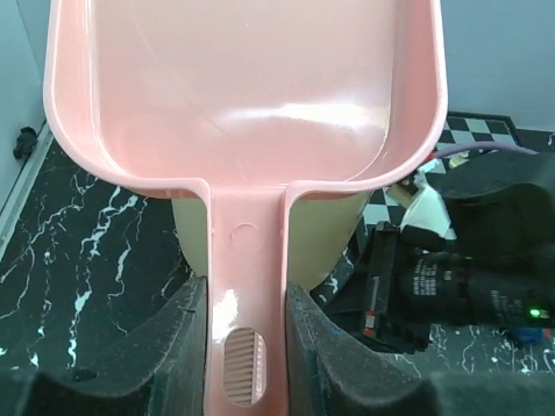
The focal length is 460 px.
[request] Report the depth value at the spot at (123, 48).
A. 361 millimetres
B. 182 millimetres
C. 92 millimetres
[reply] B. 182 millimetres
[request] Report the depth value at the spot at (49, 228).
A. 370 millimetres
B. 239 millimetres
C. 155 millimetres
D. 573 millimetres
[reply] D. 573 millimetres
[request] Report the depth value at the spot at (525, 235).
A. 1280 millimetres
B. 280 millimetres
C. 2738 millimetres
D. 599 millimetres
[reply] B. 280 millimetres
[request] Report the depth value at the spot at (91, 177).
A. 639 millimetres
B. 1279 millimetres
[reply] A. 639 millimetres
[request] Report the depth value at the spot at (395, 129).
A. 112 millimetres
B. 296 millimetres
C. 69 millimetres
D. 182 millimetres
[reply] D. 182 millimetres
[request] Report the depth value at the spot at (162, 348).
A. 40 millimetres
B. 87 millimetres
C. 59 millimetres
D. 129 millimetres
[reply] B. 87 millimetres
